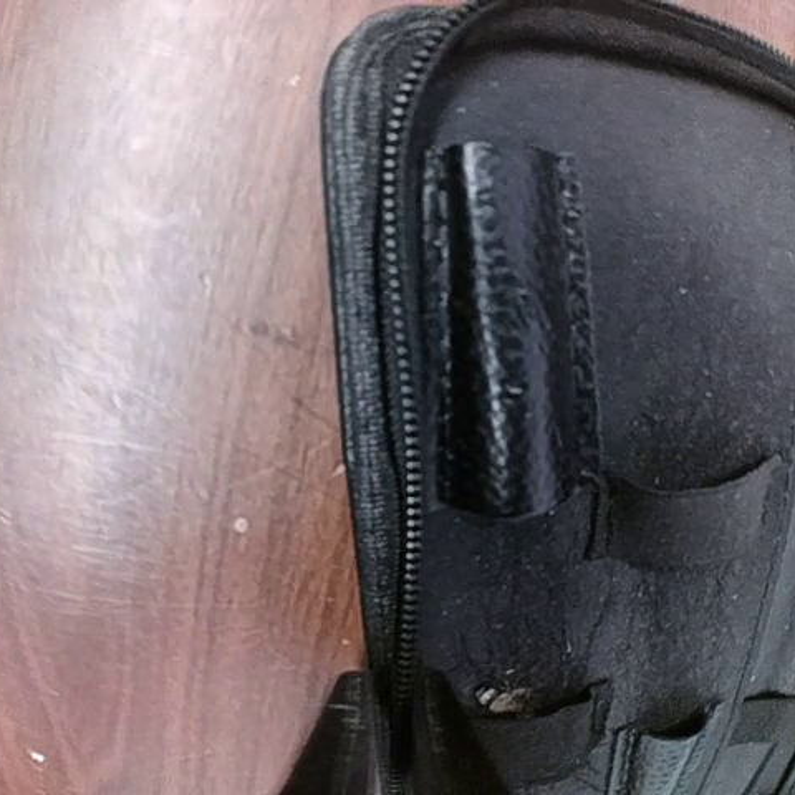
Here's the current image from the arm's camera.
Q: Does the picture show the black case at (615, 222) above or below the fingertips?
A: above
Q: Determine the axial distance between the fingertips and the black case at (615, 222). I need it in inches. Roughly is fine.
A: 1 inch
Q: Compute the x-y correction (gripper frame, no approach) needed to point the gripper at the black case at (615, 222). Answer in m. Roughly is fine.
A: 0.04 meters right, 0.08 meters up
